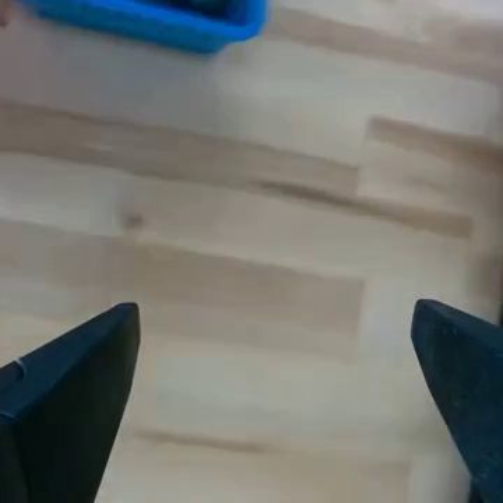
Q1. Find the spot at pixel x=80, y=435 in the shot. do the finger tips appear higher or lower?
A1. higher

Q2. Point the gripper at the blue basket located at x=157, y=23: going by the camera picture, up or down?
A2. up

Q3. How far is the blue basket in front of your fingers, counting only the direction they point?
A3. 96 mm

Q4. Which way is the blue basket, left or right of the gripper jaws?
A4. left

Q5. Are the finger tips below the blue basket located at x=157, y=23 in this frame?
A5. yes

